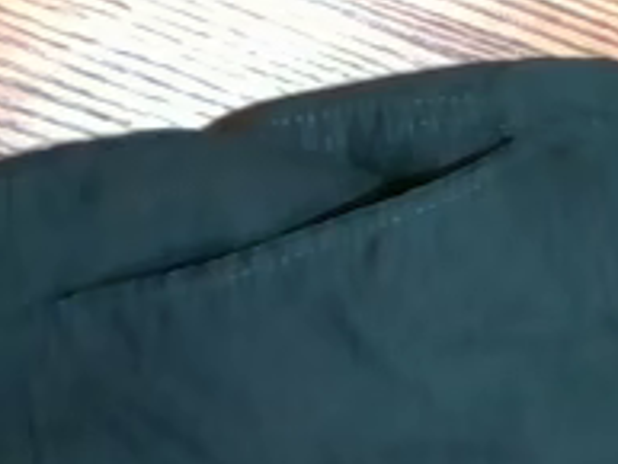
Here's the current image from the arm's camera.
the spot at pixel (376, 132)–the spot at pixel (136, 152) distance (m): 0.067
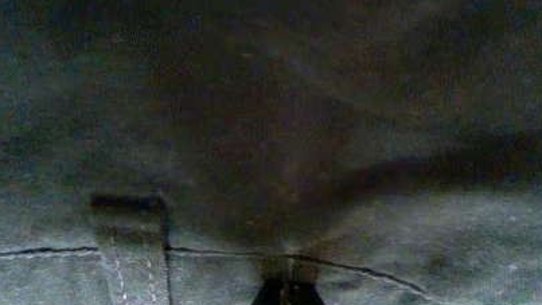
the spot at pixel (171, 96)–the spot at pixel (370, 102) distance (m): 0.036
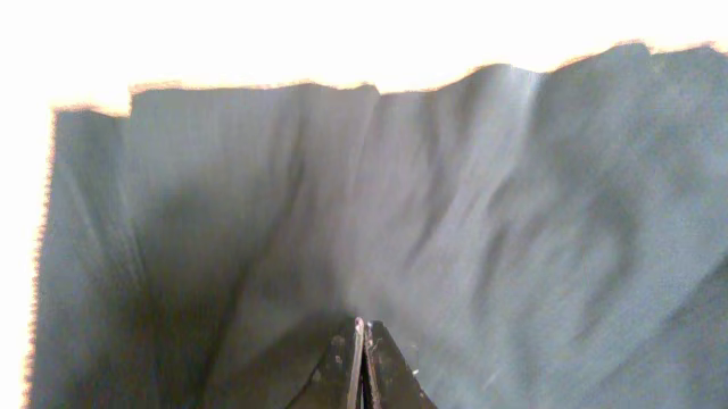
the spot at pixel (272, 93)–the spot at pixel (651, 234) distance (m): 0.186
